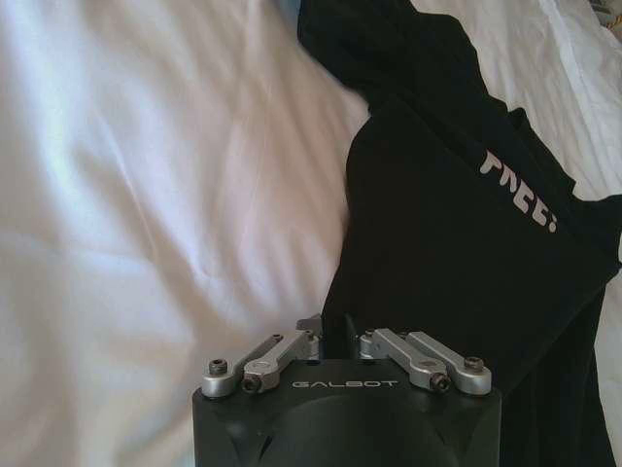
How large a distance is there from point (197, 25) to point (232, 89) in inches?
1.91

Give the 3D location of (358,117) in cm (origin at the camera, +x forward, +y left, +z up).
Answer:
(33.4, -4.0, 10.6)

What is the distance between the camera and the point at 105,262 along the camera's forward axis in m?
0.171

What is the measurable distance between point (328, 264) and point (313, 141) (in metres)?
0.090

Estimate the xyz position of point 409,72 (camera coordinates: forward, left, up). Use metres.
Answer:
(0.393, -0.100, 0.171)

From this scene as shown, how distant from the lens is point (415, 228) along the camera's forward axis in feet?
1.032

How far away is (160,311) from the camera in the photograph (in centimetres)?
17.7

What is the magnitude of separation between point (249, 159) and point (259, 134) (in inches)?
0.86

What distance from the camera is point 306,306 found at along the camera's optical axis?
0.732 feet

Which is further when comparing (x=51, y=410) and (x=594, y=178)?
(x=594, y=178)

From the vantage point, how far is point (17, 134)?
6.57 inches

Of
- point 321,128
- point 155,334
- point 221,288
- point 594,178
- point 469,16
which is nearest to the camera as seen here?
point 155,334

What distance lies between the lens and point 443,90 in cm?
41.7

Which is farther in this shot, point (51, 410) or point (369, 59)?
point (369, 59)

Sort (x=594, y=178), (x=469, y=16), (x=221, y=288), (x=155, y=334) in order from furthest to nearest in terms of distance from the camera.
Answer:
(x=594, y=178) → (x=469, y=16) → (x=221, y=288) → (x=155, y=334)

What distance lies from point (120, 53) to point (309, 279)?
0.163 metres

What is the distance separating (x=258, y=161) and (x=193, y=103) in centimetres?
4.9

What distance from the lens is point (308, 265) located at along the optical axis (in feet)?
0.762

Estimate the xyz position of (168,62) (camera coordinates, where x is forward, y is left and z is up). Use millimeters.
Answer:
(221, 83, 102)

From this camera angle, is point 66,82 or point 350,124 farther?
point 350,124

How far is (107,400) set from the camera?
15.6cm

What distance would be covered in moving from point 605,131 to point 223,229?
3.163 feet

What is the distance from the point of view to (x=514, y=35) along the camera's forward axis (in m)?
0.727
